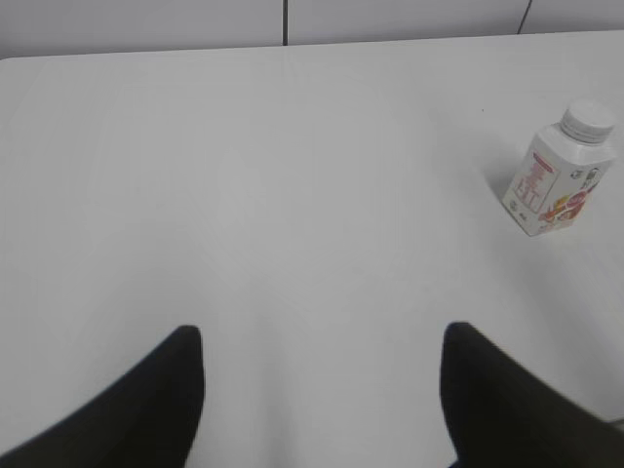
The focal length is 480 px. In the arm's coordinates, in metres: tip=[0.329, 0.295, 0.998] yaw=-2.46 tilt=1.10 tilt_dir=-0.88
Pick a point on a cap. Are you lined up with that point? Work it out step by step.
Cap: pixel (587, 117)
Where the gripper would land if it went straight down: below the image
Error right in the image: about 0.228 m
Error up in the image: about 0.289 m
Image right, in the arm's axes = (cos(yaw), sin(yaw)) = (cos(-2.46), sin(-2.46)) = (-0.777, -0.630)
Image up, in the arm's axes = (-sin(yaw), cos(yaw)) = (0.630, -0.777)
Move = error right * image right + error up * image up = 0.228 * (-0.777, -0.630) + 0.289 * (0.630, -0.777) = (0.005, -0.368) m
Goal = tip + move = (0.329, 0.295) + (0.005, -0.368) = (0.334, -0.073) m
Distance to move = sqrt(0.005^2 + (-0.368)^2) = 0.368 m
Lined up (within 0.02 m)? 0.368 >= 0.02, so no
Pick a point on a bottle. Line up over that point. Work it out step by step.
Bottle: pixel (556, 181)
Where the gripper would land if it went straight down: below the image
Error right in the image: about 0.213 m
Error up in the image: about 0.262 m
Image right, in the arm's axes = (cos(yaw), sin(yaw)) = (cos(-2.46), sin(-2.46)) = (-0.777, -0.630)
Image up, in the arm's axes = (-sin(yaw), cos(yaw)) = (0.630, -0.777)
Move = error right * image right + error up * image up = 0.213 * (-0.777, -0.630) + 0.262 * (0.630, -0.777) = (0.000, -0.338) m
Goal = tip + move = (0.329, 0.295) + (0.000, -0.338) = (0.329, -0.043) m
Distance to move = sqrt(0.000^2 + (-0.338)^2) = 0.338 m
Lined up before the move (within 0.02 m)? 0.338 >= 0.02, so no
